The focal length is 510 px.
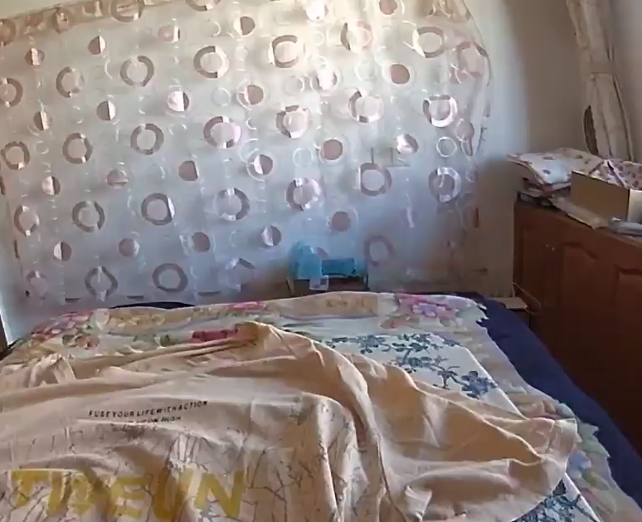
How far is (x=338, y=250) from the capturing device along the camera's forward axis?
2.204 metres

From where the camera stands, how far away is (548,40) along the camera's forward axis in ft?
6.682

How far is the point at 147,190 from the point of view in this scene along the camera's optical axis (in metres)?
2.129

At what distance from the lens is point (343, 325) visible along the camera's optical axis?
1.346 meters

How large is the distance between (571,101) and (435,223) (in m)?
0.891

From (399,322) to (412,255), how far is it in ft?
2.817

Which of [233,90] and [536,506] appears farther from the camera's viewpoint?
[233,90]

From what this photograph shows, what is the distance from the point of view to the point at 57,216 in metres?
2.128

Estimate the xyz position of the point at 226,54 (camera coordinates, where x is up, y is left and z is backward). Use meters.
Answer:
(0.884, 0.349, -2.042)

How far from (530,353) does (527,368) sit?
9.1 cm

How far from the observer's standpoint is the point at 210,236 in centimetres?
218.0

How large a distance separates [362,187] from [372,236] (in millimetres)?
209

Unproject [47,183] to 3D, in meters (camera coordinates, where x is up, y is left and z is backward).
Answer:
(0.406, 1.184, -2.096)

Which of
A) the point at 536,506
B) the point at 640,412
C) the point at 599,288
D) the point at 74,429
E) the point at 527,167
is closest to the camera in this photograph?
the point at 536,506

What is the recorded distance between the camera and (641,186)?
1.544 meters

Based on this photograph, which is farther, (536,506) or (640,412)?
(640,412)

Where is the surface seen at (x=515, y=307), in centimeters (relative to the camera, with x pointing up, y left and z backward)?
(-15.5, -82.5, -210.1)

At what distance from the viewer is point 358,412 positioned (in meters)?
0.373

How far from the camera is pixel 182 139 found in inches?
82.70

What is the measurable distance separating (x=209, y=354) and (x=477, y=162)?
1887mm

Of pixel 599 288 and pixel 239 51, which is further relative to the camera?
pixel 239 51

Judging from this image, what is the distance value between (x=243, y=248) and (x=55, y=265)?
874 mm

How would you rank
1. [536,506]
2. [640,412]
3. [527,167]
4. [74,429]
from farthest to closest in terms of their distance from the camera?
1. [527,167]
2. [640,412]
3. [74,429]
4. [536,506]
